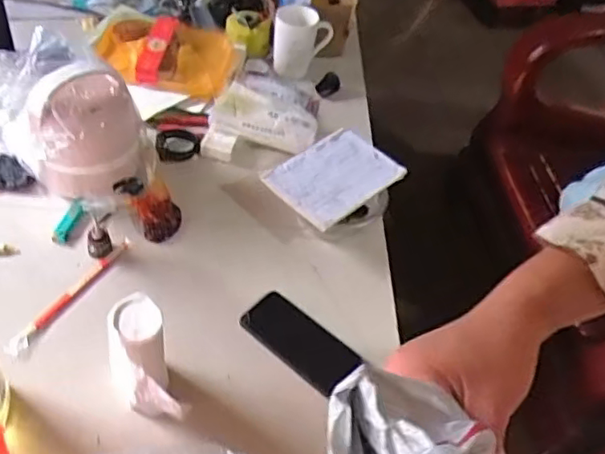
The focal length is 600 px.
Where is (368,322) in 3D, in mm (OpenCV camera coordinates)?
(87, 127, 804)

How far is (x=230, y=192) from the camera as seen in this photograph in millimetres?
926

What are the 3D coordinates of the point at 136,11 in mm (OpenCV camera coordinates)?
(-305, -396, 1073)

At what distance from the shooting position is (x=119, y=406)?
691 mm

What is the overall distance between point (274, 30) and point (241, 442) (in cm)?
72.5

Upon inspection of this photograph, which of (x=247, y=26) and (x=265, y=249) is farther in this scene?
(x=247, y=26)

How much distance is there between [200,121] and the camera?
0.999 m

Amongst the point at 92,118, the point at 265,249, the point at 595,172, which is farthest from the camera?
the point at 595,172

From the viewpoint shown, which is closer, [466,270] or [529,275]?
[529,275]

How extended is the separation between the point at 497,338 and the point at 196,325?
0.468 m

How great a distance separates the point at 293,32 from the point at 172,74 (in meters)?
0.226

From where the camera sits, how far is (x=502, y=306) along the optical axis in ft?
1.254

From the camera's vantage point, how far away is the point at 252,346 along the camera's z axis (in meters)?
0.762

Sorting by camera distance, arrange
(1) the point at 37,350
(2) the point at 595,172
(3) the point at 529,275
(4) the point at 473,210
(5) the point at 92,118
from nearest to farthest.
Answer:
(3) the point at 529,275, (1) the point at 37,350, (5) the point at 92,118, (2) the point at 595,172, (4) the point at 473,210

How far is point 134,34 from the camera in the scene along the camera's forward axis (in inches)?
39.75

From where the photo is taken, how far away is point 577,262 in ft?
1.252

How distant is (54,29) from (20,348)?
2.123 ft

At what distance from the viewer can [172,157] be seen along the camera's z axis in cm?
93.6

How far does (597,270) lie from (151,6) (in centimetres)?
95.0

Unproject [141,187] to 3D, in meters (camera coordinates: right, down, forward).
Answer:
(-0.240, -0.059, 0.878)

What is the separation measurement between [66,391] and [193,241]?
26.7 centimetres

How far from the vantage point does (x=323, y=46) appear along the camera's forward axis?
3.841 feet

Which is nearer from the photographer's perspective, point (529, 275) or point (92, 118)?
point (529, 275)
